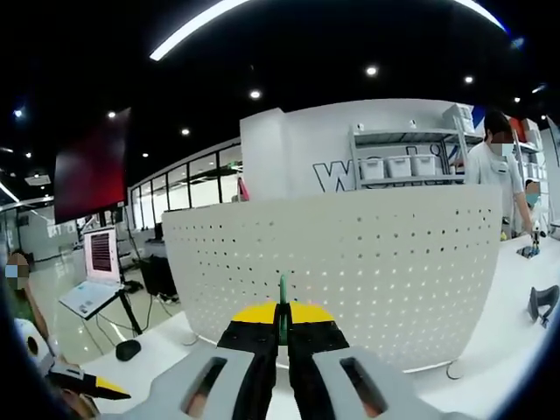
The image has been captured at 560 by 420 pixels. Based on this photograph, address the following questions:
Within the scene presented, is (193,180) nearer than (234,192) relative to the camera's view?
No

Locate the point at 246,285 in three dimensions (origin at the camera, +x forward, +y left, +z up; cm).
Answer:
(31.8, 6.7, -12.6)

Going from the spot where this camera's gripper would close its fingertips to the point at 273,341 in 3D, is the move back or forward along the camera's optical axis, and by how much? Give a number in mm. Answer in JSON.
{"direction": "back", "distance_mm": 64}

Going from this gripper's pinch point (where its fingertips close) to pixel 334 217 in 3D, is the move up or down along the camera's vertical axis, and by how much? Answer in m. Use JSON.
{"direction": "up", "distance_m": 0.054}

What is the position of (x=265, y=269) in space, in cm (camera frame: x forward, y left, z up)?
(29.7, 2.9, -8.8)

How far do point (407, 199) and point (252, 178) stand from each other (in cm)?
267.9

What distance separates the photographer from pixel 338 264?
9.87 inches

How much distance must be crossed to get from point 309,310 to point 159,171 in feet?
19.498

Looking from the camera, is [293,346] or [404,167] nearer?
[293,346]

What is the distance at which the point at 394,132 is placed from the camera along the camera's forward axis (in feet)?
5.577

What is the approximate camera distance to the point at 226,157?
12.134 feet

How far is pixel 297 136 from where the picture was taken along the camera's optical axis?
8.745ft

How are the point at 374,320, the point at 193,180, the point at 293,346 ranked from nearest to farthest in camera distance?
the point at 293,346
the point at 374,320
the point at 193,180

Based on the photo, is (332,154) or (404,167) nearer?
(404,167)

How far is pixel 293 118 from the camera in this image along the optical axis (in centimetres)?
265.2

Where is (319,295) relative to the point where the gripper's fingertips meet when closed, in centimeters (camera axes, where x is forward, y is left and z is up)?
(13.9, -4.6, -6.7)

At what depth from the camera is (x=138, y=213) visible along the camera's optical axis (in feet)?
15.446

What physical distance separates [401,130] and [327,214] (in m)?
2.156

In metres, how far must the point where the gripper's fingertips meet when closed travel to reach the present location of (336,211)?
0.144

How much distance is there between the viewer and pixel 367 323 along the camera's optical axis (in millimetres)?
242

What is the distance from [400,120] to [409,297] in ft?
9.384

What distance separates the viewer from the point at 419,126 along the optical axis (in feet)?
6.399

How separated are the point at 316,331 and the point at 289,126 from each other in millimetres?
3012

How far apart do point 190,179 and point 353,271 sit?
15.507 feet

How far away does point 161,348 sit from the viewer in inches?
13.35

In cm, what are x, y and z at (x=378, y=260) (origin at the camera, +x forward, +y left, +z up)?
(22.8, -13.2, -6.1)

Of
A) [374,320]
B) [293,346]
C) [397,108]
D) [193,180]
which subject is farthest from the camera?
[193,180]
